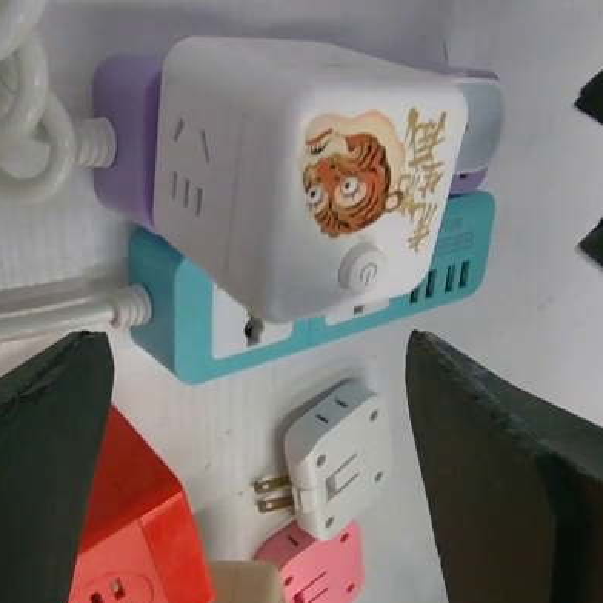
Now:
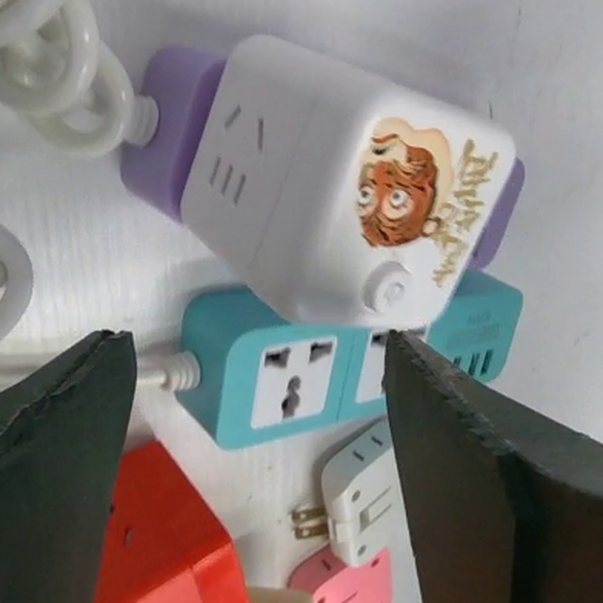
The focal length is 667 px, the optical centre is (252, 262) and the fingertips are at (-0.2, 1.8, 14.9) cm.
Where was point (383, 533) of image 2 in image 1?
[352, 504]
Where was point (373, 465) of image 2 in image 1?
[337, 427]
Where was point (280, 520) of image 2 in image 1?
[242, 492]
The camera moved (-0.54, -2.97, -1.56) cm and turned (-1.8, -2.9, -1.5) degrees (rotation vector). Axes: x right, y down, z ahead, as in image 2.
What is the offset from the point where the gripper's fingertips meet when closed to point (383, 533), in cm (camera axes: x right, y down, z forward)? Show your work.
Same point in image 1: (352, 504)
Lens distortion: small
Without the rotation = (352, 504) rotated by (1.8, 2.9, 1.5) degrees = (379, 485)
Parallax in y = 485 - 533 = -48 px
Pixels from centre = 485 - 262 = 223 px
Depth = (focal length × move down - pixels from centre × move ahead) / parallax = (667 × (-2.97) - 223 × (-1.56)) / (-48) = (-1980.99 - (-347.88)) / (-48) = -1633.11 / (-48) = 34.0 cm
Right of the camera = (x - centre x) × depth / focal length = (383 - 252) × 34.0 / 667 = 6.7 cm
Down from the camera = (y - centre y) × depth / focal length = (533 - 262) × 34.0 / 667 = 13.8 cm
Offset = (right, down, depth) - fingertips = (6.7, 13.8, 34.0) - (-0.2, 1.8, 14.9) = (6.9, 12.0, 19.1) cm
Between the fingers? no
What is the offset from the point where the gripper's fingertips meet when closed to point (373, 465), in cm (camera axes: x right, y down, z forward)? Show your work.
Same point in image 1: (337, 427)
Lens distortion: small
Without the rotation = (337, 427) rotated by (1.8, 2.9, 1.5) degrees = (367, 409)
Parallax in y = 409 - 465 = -56 px
Pixels from centre = 409 - 262 = 147 px
Depth = (focal length × move down - pixels from centre × move ahead) / parallax = (667 × (-2.97) - 147 × (-1.56)) / (-56) = (-1980.99 - (-229.32)) / (-56) = -1751.67 / (-56) = 31.3 cm
Right of the camera = (x - centre x) × depth / focal length = (373 - 252) × 31.3 / 667 = 5.7 cm
Down from the camera = (y - centre y) × depth / focal length = (465 - 262) × 31.3 / 667 = 9.5 cm
Offset = (right, down, depth) - fingertips = (5.7, 9.5, 31.3) - (-0.2, 1.8, 14.9) = (5.9, 7.7, 16.4) cm
Between the fingers? no
